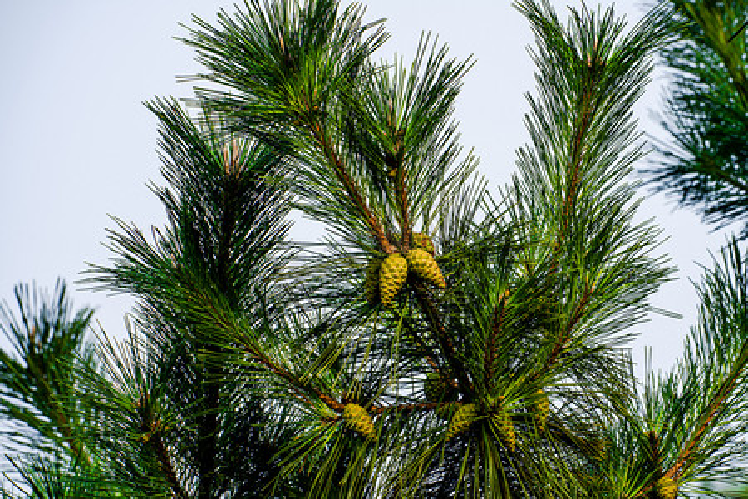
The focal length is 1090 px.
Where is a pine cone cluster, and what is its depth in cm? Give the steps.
Pixel: (399, 270)
Edge pixels: (364, 290), (433, 255)
Size in pixels = sqrt((433 - 364)^2 + (290 - 255)^2) = 77 px
True size: about 10.9 cm
Distance = focal length * true size / size in pixels = 1090 * 10.9 / 77 = 154.3 cm
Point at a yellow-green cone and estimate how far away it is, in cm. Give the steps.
Pixel: (391, 276)
Edge pixels: (384, 303), (398, 253)
Size in pixels = sqrt((398 - 384)^2 + (303 - 253)^2) = 52 px
True size: about 7.2 cm
Distance = focal length * true size / size in pixels = 1090 * 7.2 / 52 = 150.9 cm
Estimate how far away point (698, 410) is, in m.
1.786
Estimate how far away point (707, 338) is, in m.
1.801
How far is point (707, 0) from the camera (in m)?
1.460
